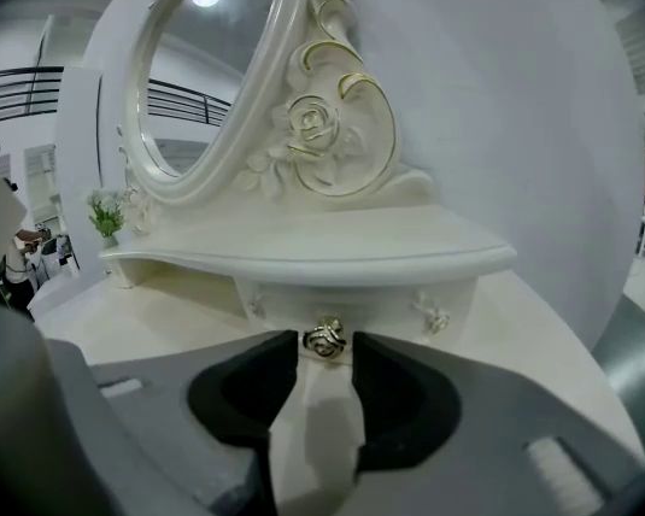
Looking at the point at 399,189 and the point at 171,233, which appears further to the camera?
the point at 171,233

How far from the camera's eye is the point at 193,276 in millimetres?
302

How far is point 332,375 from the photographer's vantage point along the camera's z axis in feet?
0.444

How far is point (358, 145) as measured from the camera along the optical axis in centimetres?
16.2

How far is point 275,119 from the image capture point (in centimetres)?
17.8

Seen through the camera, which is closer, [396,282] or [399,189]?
[396,282]

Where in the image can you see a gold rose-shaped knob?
[324, 340]

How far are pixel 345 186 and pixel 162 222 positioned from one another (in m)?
0.413

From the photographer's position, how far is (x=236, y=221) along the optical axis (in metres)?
0.254

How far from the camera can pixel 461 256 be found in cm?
6.7

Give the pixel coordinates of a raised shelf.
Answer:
(336, 250)

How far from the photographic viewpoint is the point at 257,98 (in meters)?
0.161

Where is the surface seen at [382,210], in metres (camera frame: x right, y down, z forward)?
(0.063, -0.049, 0.181)

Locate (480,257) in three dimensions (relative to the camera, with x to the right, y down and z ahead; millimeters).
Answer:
(69, 1, 64)

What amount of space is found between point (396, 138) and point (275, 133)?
13.8 centimetres

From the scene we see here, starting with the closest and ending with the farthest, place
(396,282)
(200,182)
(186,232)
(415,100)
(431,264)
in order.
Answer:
1. (431,264)
2. (396,282)
3. (415,100)
4. (200,182)
5. (186,232)

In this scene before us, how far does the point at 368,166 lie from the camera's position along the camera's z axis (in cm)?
16.8

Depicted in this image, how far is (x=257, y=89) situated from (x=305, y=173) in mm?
121

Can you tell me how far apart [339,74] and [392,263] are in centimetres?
20.1
